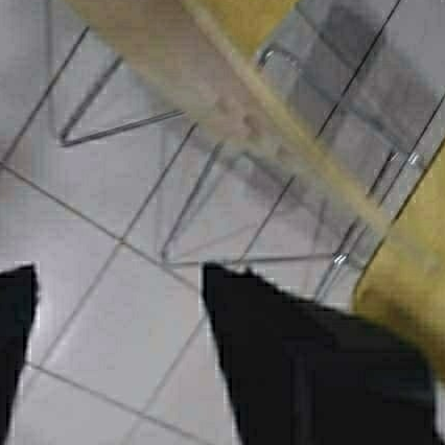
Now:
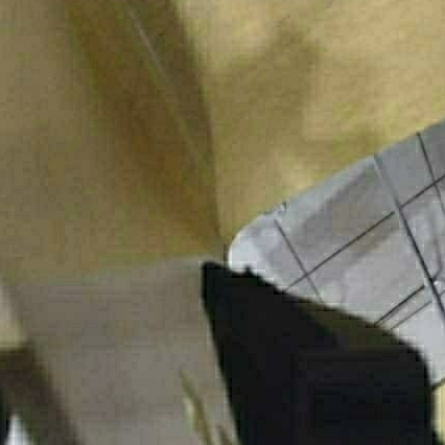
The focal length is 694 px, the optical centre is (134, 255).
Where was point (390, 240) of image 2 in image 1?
[336, 136]
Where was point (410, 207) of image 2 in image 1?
[340, 103]
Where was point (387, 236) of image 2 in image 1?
[332, 133]
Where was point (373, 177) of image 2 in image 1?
[301, 88]
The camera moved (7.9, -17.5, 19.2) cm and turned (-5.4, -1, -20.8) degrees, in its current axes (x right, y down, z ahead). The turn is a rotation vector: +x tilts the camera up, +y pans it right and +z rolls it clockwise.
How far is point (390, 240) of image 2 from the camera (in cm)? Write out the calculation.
Match in image 1: (336, 136)
Lens distortion: small
With the camera's turn undone = (336, 136) rotated by (5.4, 1, 20.8) degrees = (394, 152)
Disparity in y = 152 - 240 = -88 px
Pixels from centre = 152 - 255 = -103 px
Depth = (focal length × move down - pixels from centre × move ahead) / disparity = (694 × (-17.5) - (-103) × 19.2) / (-88) = (-12145 - (-1977.6)) / (-88) = -10167.4 / (-88) = 115.5 cm
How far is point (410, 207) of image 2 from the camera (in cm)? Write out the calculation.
Match in image 1: (340, 103)
Lens distortion: small
With the camera's turn undone = (340, 103) rotated by (5.4, 1, 20.8) degrees = (411, 122)
Disparity in y = 122 - 207 = -85 px
Pixels from centre = 122 - 255 = -133 px
Depth = (focal length × move down - pixels from centre × move ahead) / disparity = (694 × (-17.5) - (-133) × 19.2) / (-85) = (-12145 - (-2553.6)) / (-85) = -9591.4 / (-85) = 112.8 cm
